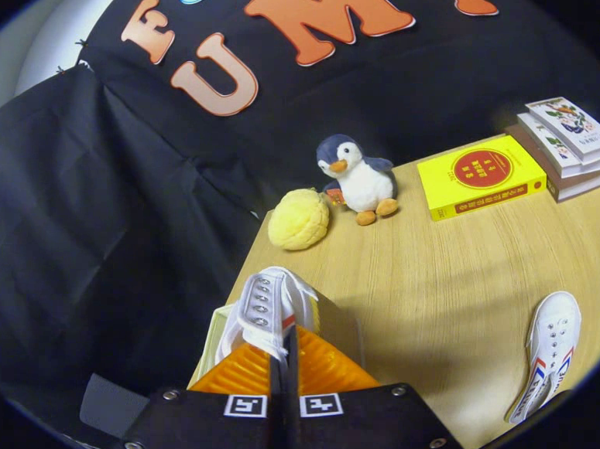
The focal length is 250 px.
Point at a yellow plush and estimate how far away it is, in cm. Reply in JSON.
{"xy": [300, 215], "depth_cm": 58.9}
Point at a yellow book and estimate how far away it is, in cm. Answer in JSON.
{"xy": [481, 175], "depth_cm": 38.4}
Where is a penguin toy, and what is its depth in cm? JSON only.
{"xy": [361, 173], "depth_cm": 52.1}
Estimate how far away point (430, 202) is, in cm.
43.4
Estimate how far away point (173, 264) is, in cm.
101.6
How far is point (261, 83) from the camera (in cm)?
67.6
